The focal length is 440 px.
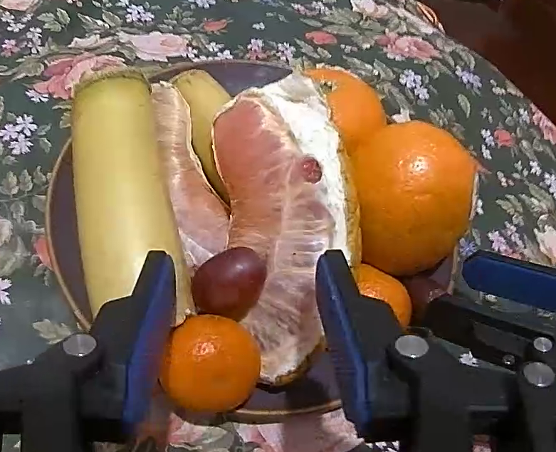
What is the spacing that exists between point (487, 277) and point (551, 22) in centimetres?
214.0

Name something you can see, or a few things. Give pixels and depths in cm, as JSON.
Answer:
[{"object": "banana", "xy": [119, 192], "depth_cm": 14.5}, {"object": "small mandarin", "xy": [210, 361], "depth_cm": 12.9}, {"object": "peeled pomelo wedge", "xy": [290, 192], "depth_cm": 15.2}]

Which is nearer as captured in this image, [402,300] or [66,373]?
[66,373]

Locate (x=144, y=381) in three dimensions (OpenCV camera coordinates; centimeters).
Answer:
(-2.6, 3.3, 8.3)

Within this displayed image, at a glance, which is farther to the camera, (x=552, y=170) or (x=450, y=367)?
(x=552, y=170)

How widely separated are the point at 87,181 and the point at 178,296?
53 mm

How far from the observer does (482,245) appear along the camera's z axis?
0.753ft

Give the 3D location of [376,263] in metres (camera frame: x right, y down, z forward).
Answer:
(0.040, 0.016, 0.175)

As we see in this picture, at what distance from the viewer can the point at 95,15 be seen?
1.047ft

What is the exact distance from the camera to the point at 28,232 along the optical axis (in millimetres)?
174

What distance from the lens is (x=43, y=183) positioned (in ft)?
0.62

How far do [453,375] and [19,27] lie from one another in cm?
37.4

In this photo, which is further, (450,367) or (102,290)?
(102,290)

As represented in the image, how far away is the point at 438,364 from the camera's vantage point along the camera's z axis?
0.255ft

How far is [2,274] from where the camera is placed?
0.16 meters

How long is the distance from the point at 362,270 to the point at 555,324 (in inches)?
5.48

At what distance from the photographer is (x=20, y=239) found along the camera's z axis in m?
0.17

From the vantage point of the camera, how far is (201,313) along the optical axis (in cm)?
14.9
